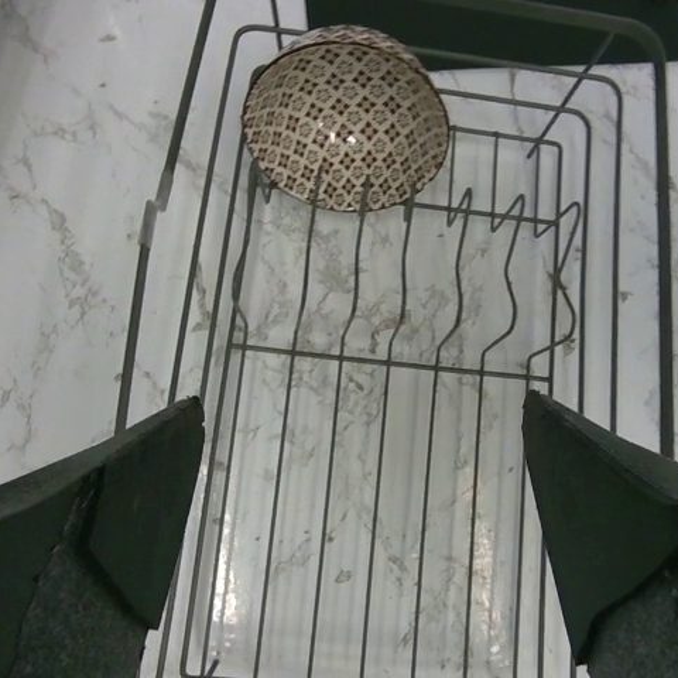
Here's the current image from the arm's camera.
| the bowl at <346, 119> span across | 11 cm |
